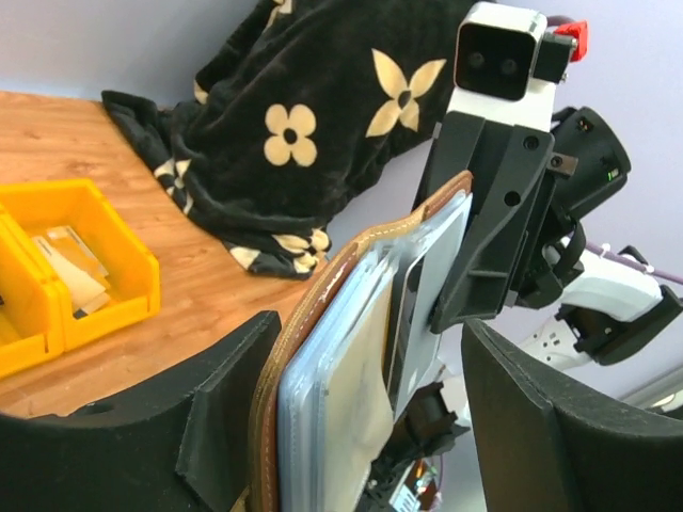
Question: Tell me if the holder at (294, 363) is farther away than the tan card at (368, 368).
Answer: No.

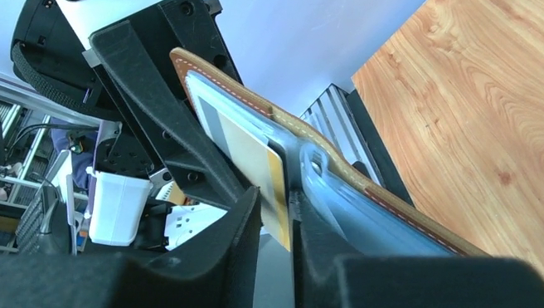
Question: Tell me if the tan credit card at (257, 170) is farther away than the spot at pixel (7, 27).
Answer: No.

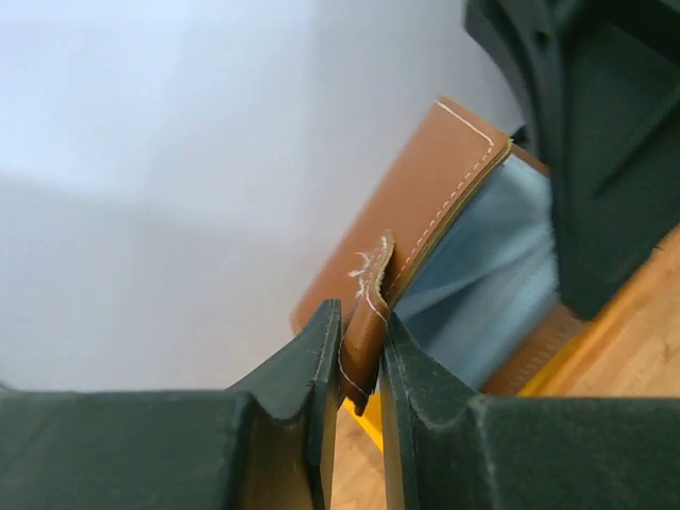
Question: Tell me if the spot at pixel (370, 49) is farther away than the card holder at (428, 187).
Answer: Yes.

